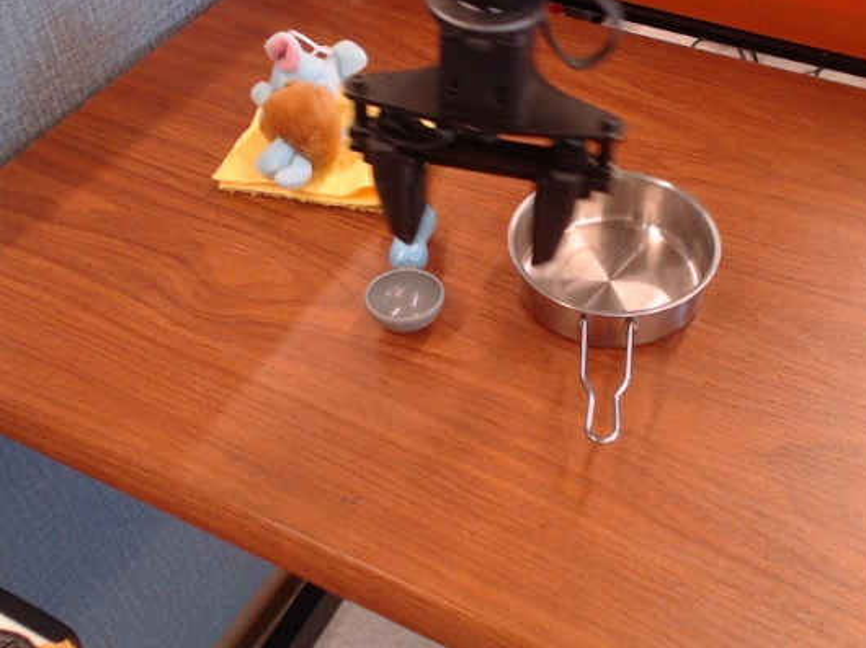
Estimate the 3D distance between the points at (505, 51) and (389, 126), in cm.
6.1
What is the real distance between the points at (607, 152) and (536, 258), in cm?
5.5
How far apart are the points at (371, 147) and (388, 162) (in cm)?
0.8
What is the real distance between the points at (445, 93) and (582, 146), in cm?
5.4
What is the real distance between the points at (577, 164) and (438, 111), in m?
0.053
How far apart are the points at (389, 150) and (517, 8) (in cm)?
7.6
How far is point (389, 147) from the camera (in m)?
0.360
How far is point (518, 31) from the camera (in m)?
0.314
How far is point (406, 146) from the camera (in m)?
0.364
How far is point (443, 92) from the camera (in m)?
0.341
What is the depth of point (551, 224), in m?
0.375
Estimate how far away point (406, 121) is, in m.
0.372
